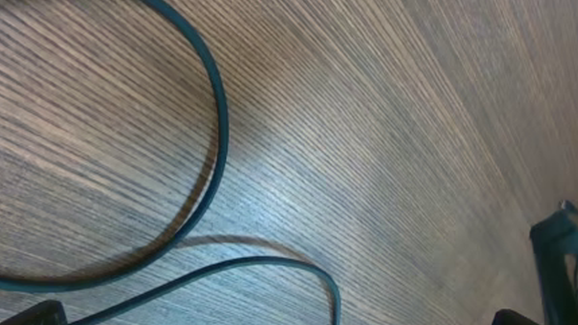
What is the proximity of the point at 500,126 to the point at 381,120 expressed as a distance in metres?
0.13

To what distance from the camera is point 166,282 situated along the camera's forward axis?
196mm

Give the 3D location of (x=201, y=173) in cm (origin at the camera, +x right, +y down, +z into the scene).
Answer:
(-3.8, 0.5, 18.9)

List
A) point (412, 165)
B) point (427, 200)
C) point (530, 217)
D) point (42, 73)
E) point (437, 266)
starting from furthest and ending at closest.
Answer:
point (530, 217), point (437, 266), point (427, 200), point (412, 165), point (42, 73)

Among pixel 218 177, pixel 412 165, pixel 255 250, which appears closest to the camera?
pixel 218 177

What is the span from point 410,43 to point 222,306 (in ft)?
0.56

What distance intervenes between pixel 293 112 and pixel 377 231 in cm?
10.9

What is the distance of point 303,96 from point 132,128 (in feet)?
0.27

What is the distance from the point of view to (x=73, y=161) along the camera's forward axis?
15.7cm

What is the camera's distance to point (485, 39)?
0.906ft

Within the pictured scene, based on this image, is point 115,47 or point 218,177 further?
point 218,177

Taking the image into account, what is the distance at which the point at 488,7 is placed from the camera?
26.7 cm

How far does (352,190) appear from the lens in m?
0.25

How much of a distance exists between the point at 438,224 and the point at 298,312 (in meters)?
0.12

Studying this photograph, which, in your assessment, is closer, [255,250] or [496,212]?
[255,250]

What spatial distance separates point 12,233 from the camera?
153 millimetres

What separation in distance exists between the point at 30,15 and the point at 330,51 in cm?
12.5

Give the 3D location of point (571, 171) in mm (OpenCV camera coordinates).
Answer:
(272, 9, 420)

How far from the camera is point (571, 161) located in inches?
16.20

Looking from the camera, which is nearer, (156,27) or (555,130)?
(156,27)

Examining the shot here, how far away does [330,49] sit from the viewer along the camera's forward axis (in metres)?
0.21

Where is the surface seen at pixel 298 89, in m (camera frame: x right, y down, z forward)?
(0.004, -0.034, 0.205)

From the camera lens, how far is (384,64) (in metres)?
0.23
